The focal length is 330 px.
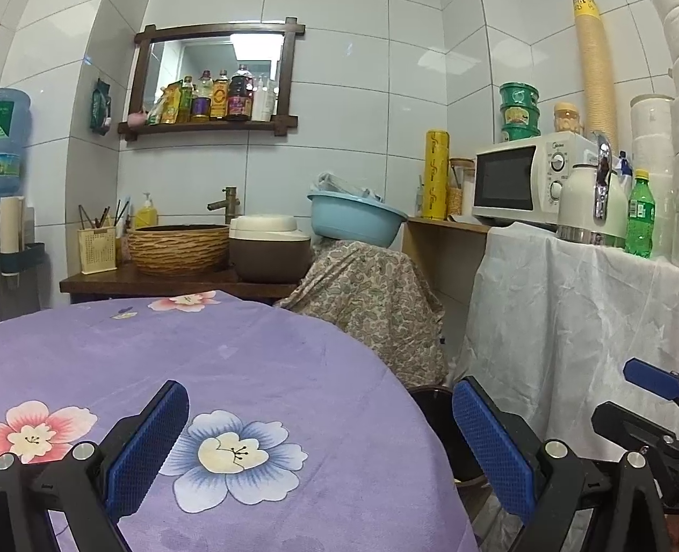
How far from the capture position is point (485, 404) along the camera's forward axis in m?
0.089

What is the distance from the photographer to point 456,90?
4.142 feet

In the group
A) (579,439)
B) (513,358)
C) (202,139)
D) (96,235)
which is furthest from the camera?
(202,139)

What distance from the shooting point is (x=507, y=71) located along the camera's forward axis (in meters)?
1.001

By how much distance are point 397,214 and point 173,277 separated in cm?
72.1

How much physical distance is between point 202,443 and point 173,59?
1537mm

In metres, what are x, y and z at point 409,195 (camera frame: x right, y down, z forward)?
(0.311, -0.359, 1.419)

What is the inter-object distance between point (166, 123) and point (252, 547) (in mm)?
1371

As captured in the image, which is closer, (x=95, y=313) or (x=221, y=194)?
(x=95, y=313)

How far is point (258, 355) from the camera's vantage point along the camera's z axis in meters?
0.456

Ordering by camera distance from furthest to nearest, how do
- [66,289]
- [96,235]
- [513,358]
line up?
[96,235] > [66,289] > [513,358]

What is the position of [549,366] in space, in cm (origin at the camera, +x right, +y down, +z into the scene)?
(43.2, 18.0, 55.5)

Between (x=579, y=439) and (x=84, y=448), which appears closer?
(x=84, y=448)

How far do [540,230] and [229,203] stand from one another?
1.051 meters

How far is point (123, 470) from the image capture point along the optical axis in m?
0.058

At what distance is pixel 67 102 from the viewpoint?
2.328ft

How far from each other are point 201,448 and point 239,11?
164.2 centimetres

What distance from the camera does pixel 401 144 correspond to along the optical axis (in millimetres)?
1365

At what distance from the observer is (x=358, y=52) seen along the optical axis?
1242mm

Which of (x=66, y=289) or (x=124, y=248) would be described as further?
(x=124, y=248)

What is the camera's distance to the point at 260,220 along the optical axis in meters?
0.872

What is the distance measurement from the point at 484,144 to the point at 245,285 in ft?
3.290

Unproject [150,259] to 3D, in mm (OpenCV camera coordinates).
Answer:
(-568, -54, 879)
